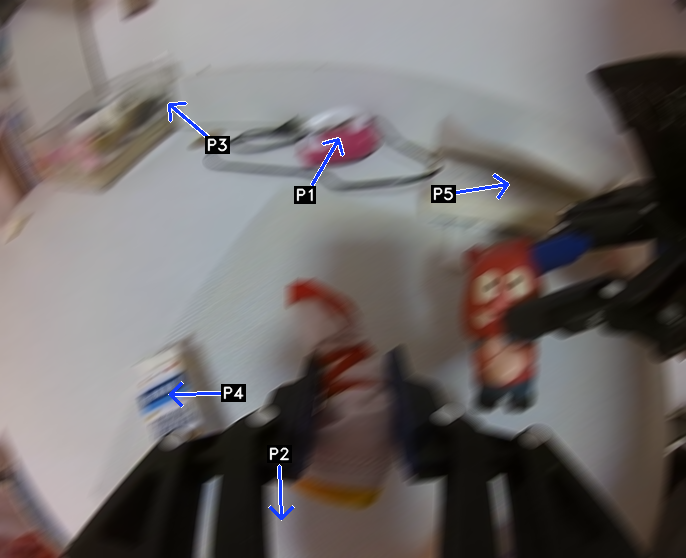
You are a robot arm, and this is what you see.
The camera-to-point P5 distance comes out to 250 mm.
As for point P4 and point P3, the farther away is point P3.
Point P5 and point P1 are 190 mm apart.
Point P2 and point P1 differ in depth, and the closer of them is point P2.
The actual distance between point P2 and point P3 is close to 590 mm.
